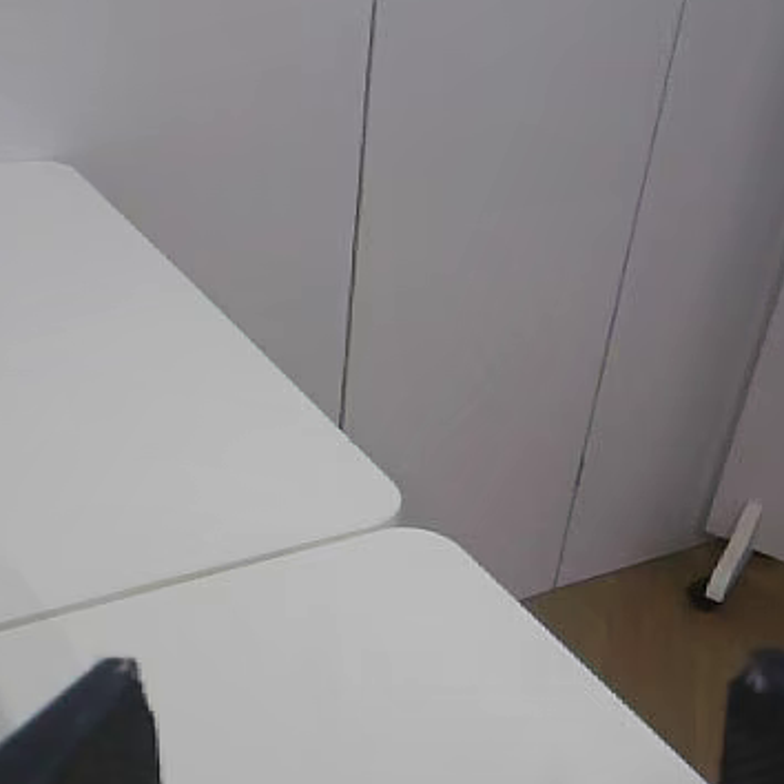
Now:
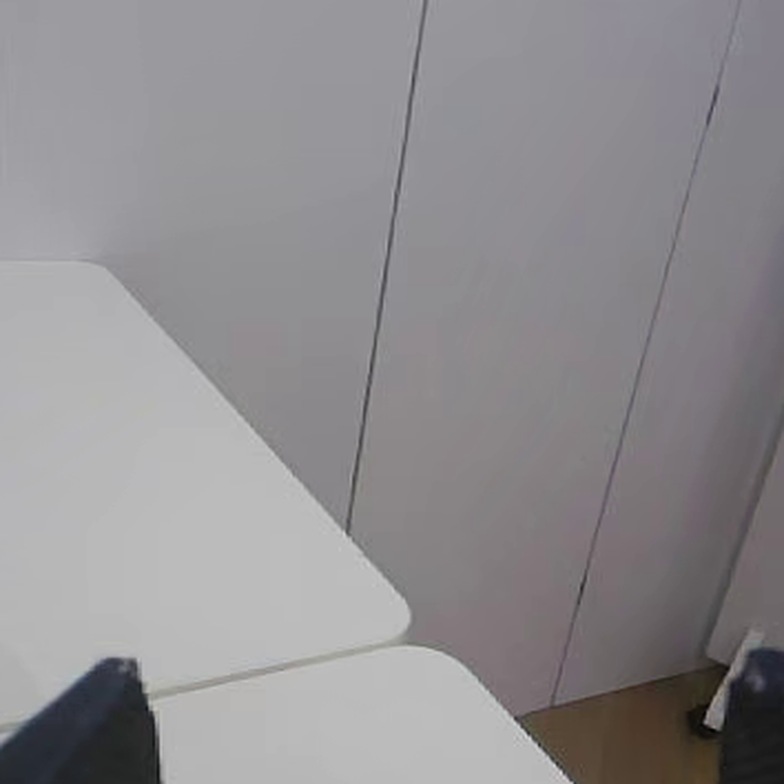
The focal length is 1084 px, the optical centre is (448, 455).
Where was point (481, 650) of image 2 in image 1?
[482, 538]
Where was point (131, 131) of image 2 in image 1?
[85, 18]
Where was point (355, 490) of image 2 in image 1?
[346, 385]
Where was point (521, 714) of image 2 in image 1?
[525, 596]
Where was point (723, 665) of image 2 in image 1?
[722, 538]
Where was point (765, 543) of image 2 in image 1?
[761, 417]
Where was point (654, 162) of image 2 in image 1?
[635, 25]
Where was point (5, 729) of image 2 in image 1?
out of view
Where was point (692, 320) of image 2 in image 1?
[680, 191]
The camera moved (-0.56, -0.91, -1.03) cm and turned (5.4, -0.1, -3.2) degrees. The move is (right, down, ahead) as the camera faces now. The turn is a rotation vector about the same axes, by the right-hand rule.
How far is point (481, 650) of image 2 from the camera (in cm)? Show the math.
Same point in image 1: (482, 538)
Lens distortion: small
With the camera's turn undone = (482, 538) rotated by (-5.4, 0.1, 3.2) degrees = (477, 644)
Parallax in y = 644 - 650 = -6 px, too small to triangulate
Estimated depth ≈ 152.9 cm
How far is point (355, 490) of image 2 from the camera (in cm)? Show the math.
Same point in image 1: (346, 385)
Lens distortion: small
With the camera's turn undone = (346, 385) rotated by (-5.4, 0.1, 3.2) degrees = (349, 482)
Parallax in y = 482 - 490 = -8 px, too small to triangulate
Estimated depth ≈ 127.7 cm
